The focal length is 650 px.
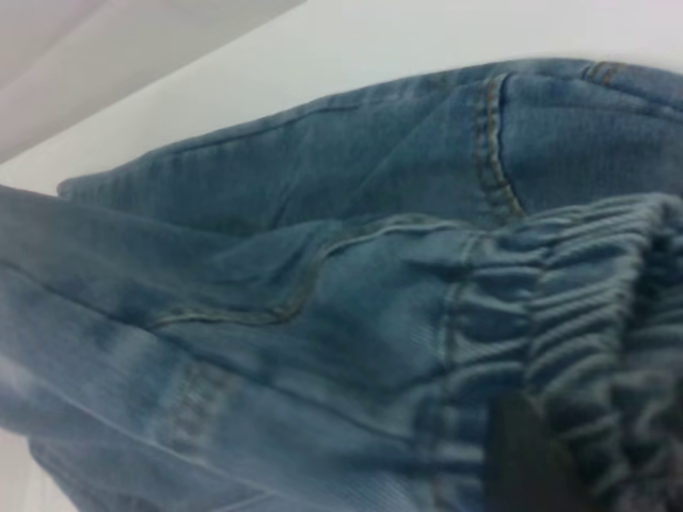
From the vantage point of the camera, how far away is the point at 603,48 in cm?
25.6

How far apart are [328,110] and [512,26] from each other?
95mm

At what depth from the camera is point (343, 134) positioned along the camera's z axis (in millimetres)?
318

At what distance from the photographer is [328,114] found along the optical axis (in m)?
0.326

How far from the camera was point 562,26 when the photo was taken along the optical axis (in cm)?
26.8

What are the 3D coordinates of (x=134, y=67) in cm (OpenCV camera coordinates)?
(-16.1, -15.6, 52.4)

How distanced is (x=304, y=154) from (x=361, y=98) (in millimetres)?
42

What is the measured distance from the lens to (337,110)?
322 mm

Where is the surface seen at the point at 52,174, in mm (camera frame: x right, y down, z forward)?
(-254, -79, 587)

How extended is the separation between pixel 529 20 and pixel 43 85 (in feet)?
1.445

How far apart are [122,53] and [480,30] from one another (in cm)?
31.7

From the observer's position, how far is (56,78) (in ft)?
1.803

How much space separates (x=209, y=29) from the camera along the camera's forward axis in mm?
464

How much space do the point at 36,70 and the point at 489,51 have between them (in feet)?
1.332

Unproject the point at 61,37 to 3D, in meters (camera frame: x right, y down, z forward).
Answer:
(-0.206, -0.168, 0.491)

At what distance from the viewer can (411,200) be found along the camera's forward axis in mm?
284

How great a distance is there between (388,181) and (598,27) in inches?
4.06

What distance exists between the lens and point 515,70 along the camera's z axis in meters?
0.264
